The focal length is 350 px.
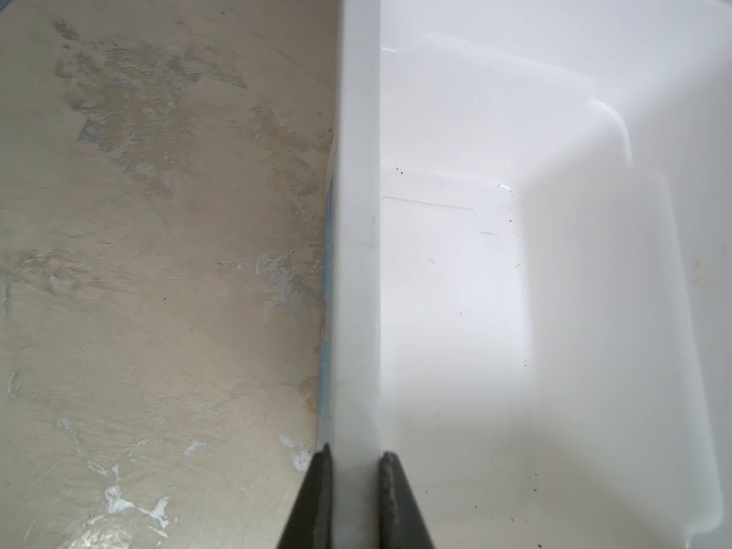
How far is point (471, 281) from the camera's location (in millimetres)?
286

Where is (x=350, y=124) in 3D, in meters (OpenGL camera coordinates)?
(-0.005, 0.042, -0.105)

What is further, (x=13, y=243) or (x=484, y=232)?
(x=484, y=232)

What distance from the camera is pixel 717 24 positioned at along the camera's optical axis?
179mm

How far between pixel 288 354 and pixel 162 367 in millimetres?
82

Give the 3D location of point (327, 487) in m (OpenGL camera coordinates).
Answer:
(-0.009, -0.045, -0.078)

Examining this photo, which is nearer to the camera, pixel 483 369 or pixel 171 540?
pixel 171 540

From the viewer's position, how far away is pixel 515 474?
26.4 centimetres

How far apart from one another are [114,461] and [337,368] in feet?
0.681

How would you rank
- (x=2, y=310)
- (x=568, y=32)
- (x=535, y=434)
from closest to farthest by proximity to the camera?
(x=568, y=32) → (x=2, y=310) → (x=535, y=434)

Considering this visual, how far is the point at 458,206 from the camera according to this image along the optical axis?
294 mm

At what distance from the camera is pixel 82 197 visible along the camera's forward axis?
231 millimetres

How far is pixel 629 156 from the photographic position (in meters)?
0.232

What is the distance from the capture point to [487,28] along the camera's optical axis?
0.177 meters

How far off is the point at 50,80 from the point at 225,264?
0.559 feet

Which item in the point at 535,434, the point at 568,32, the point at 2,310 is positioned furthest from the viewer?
the point at 535,434

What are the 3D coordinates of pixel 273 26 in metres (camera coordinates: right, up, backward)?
(-0.081, 0.202, -0.300)

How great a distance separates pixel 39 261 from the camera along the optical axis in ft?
0.713

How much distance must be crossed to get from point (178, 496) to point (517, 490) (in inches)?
9.35

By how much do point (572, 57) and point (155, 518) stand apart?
35.4cm

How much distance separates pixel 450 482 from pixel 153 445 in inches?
7.98

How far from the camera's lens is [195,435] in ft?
0.741
